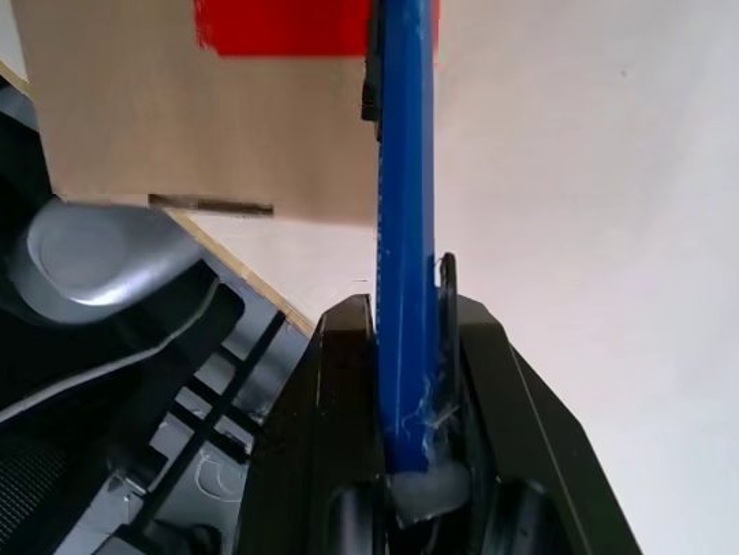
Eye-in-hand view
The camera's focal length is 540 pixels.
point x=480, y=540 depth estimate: 6 cm
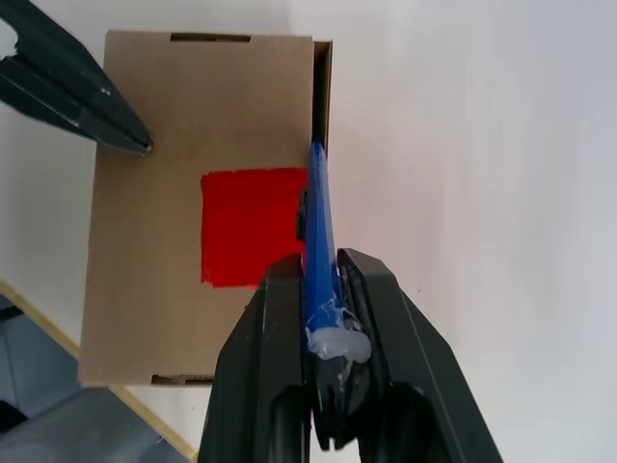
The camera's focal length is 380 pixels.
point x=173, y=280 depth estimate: 15 cm
